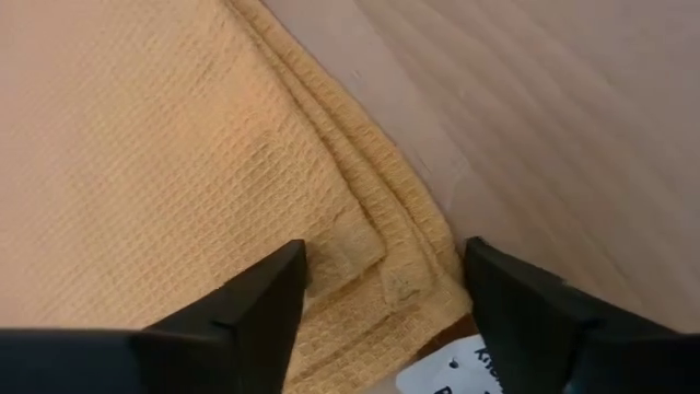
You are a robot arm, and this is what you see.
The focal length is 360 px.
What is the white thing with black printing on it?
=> It looks like a small printed tag or label.
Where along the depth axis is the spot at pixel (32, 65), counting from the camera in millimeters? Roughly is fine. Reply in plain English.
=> It's 150 mm away.
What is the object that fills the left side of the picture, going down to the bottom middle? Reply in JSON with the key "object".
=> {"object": "folded cloth"}
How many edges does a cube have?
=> 12 edges
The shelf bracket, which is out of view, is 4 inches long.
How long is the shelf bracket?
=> 4 inches
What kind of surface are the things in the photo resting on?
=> A light wooden surface
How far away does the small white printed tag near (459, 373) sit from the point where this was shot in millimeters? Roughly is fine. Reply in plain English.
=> I'd say 106 mm.
